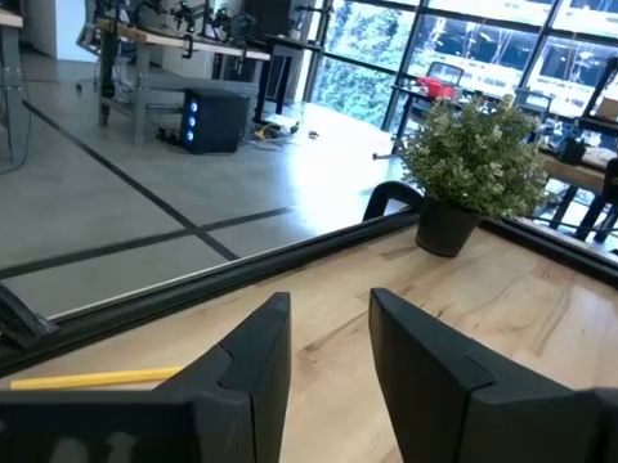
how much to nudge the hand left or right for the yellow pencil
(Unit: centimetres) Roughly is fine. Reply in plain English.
Should be 13cm to the left.
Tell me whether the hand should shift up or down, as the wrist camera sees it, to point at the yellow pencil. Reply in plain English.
Down, toward the yellow pencil.
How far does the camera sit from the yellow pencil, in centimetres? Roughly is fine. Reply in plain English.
28cm or so.
